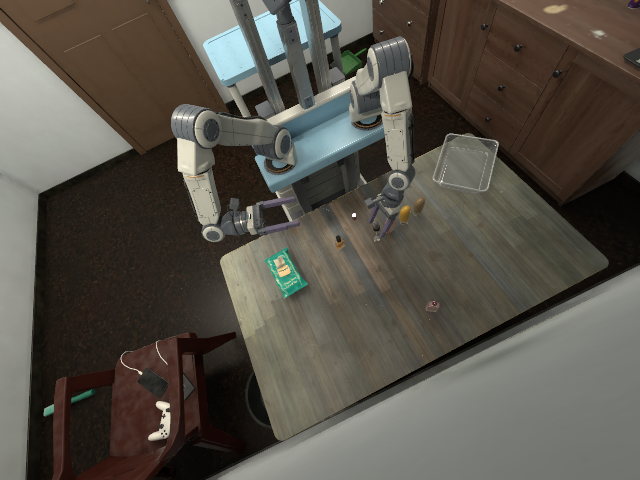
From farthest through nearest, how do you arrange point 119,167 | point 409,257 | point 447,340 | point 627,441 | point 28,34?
point 119,167 > point 28,34 > point 409,257 > point 447,340 > point 627,441

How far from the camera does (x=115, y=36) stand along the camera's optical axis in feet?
6.513

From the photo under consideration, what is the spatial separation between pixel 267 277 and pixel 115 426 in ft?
3.330

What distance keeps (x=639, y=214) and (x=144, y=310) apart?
315.0 centimetres

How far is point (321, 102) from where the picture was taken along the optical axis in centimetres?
107.0

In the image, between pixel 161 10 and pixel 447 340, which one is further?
pixel 161 10

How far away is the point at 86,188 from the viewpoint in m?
2.658

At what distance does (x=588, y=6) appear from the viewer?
1.358 metres

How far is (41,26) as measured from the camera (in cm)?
180.1

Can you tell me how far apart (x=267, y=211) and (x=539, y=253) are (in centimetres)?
166.7

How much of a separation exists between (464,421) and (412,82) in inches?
109.25

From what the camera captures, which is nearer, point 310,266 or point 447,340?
point 447,340

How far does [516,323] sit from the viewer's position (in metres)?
1.494

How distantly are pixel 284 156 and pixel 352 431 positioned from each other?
0.819 metres

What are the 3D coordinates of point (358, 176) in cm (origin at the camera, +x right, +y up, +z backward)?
(24.3, 40.1, -182.6)

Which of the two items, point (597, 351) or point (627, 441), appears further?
point (597, 351)

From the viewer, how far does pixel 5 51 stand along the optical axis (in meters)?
1.841

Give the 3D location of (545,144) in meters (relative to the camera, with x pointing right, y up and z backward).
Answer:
(1.297, 0.549, -1.666)

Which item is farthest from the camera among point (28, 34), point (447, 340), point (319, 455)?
point (28, 34)

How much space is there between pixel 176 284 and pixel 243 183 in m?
0.914

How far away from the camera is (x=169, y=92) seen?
2399 mm

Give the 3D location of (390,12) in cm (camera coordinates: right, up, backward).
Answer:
(56.9, 183.6, -233.6)

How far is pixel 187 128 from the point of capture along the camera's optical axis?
657 millimetres
